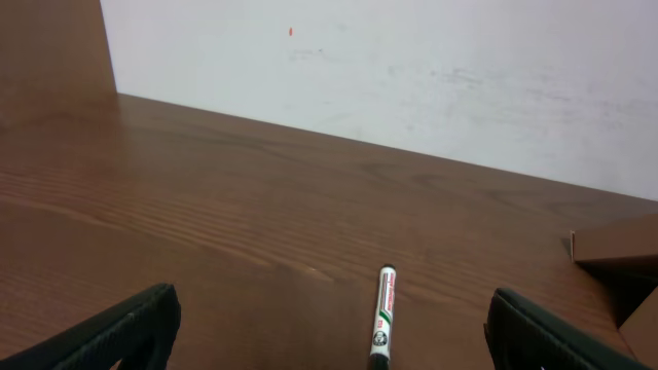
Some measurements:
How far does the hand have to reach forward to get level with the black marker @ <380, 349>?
101 mm
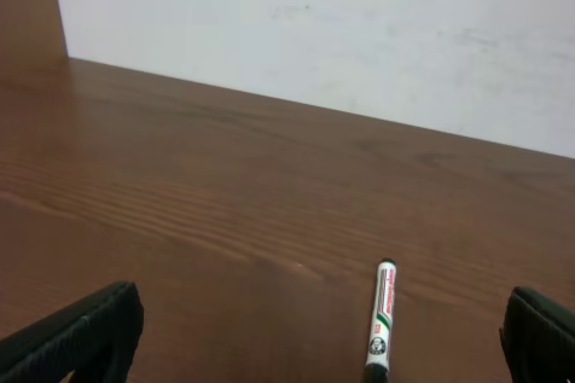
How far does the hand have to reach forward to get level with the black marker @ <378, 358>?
102 mm
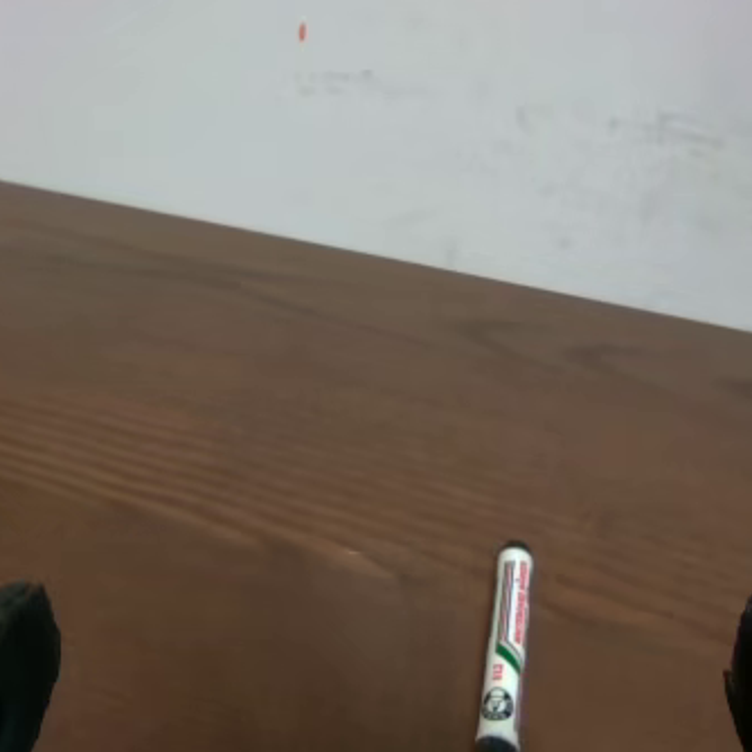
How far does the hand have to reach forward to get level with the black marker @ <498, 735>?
99 mm
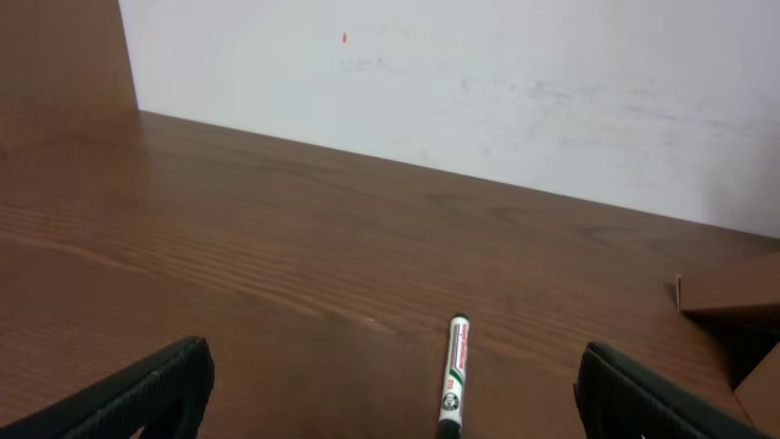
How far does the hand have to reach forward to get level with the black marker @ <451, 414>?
102 mm
